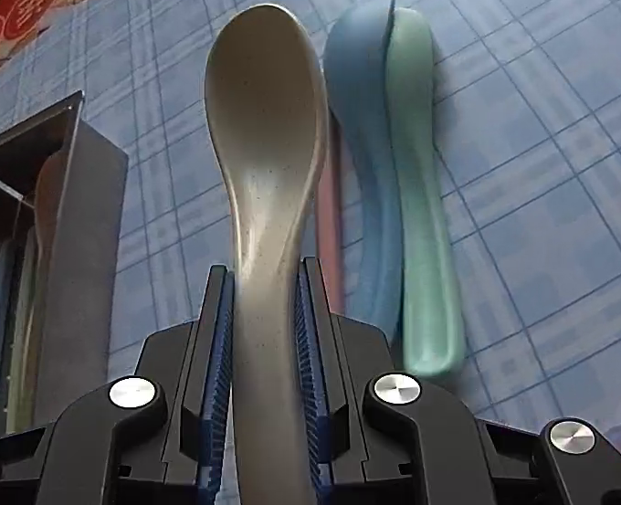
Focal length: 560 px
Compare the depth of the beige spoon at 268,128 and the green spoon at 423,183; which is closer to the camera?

beige spoon

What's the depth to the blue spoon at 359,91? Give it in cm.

18.2

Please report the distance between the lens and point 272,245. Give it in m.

0.126

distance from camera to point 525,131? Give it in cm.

17.0

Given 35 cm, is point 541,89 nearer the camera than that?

yes

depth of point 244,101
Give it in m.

0.145

